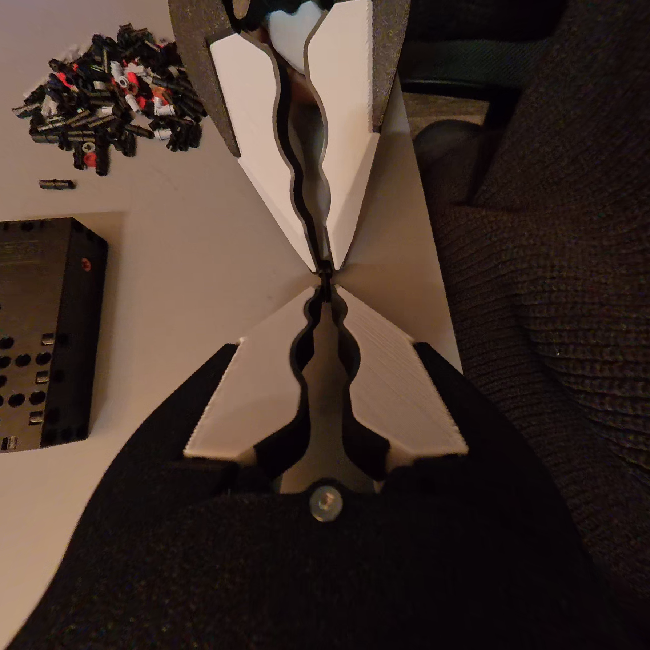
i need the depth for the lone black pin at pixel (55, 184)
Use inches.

about 6.6 in

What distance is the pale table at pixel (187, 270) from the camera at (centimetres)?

about 16.4 cm

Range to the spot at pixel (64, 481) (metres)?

about 0.137 m

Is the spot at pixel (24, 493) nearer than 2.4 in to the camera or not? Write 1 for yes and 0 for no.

0

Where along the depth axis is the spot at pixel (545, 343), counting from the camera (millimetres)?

about 130 mm

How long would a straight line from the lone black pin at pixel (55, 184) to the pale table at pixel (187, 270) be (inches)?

about 3.7 in

